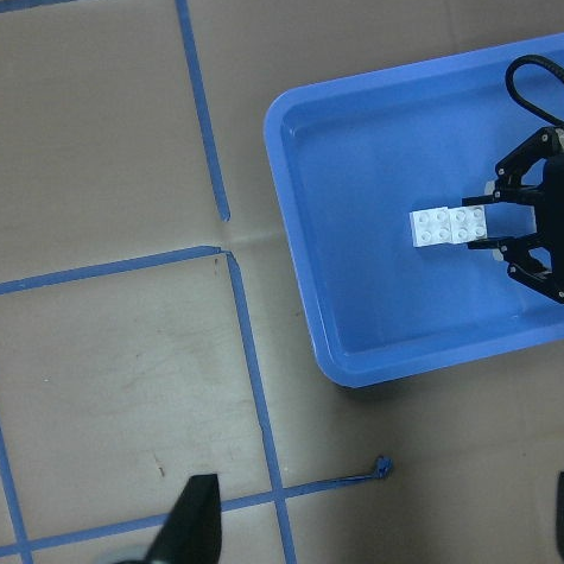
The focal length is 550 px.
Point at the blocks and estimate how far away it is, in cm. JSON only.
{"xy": [448, 226], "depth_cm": 49.7}
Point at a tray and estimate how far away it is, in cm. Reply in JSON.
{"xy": [441, 361], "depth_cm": 49.6}
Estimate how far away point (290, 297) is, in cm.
51.3
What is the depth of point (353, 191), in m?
0.51
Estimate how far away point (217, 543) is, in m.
0.14
